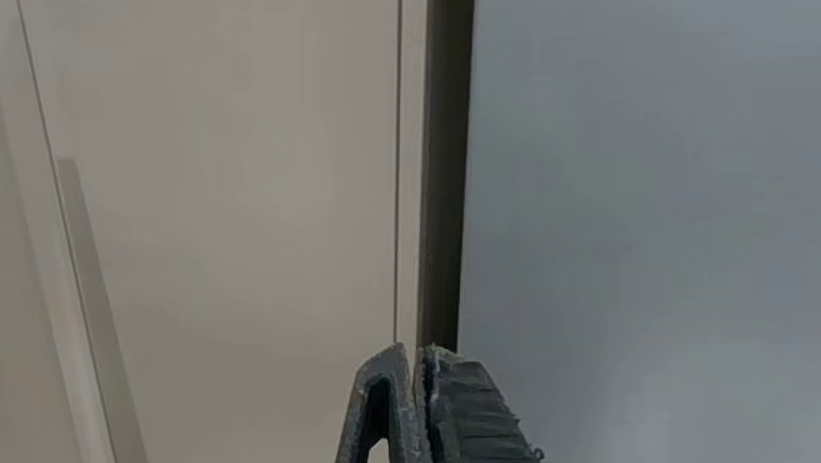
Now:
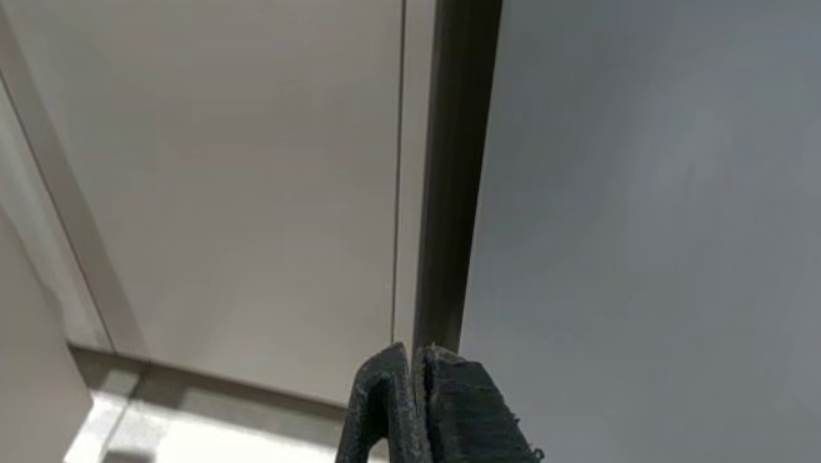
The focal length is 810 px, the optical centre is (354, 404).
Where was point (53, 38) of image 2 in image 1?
[134, 311]
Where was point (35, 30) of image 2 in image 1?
[121, 306]
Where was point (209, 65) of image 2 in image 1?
[250, 328]
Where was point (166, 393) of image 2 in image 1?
out of view
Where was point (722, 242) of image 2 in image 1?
[641, 439]
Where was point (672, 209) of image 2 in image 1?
[599, 414]
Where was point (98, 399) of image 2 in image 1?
out of view
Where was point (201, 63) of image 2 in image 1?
[245, 327]
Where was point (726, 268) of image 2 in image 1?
[648, 461]
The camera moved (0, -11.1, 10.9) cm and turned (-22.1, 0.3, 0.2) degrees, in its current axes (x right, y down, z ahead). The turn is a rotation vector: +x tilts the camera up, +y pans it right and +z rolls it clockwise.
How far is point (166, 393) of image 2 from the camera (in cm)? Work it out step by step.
In image 1: out of view, so can't triangulate
Depth ≈ 98.2 cm
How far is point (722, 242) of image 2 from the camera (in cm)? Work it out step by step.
In image 1: (641, 439)
Lens distortion: small
With the camera's turn undone = (641, 439) rotated by (22.1, -0.3, -0.2) degrees = (653, 114)
Parallax in y = 114 − 242 = -128 px
Pixels from centre = 114 − 404 = -290 px
Depth = (focal length × move down − pixels from centre × move ahead) ÷ parallax = (810 × (-11.1) − (-290) × 10.9) ÷ (-128) = (-8991 − (-3161)) ÷ (-128) = -5830 ÷ (-128) = 45.5 cm
